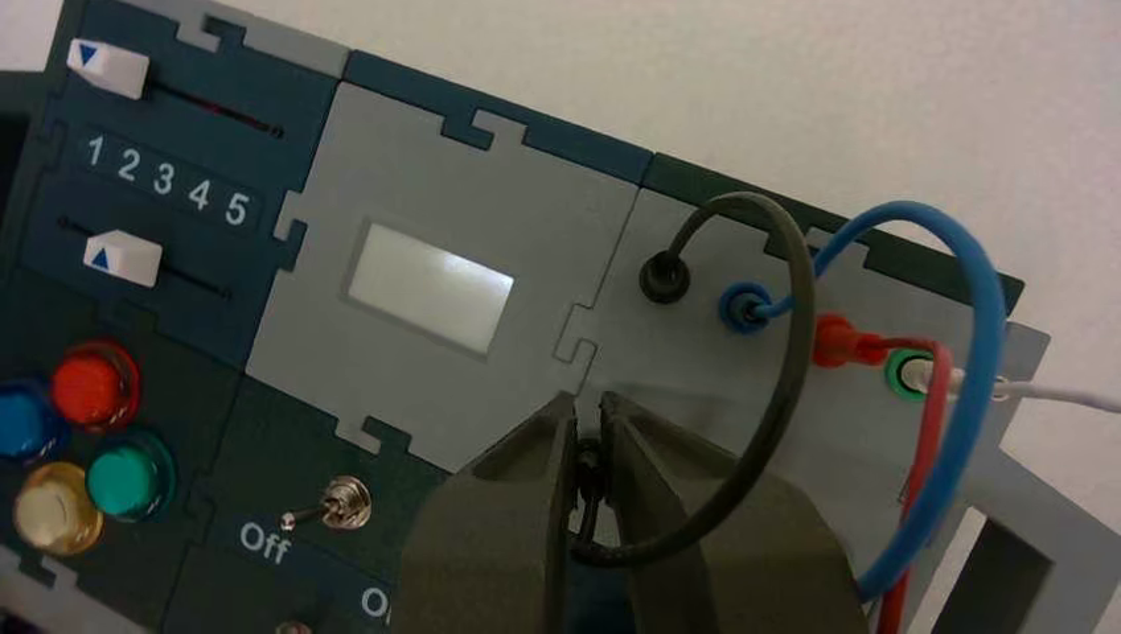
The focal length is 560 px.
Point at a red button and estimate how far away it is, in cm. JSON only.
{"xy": [95, 386], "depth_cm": 18.3}
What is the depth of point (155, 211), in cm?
18.5
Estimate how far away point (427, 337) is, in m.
0.168
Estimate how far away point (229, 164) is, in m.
0.179
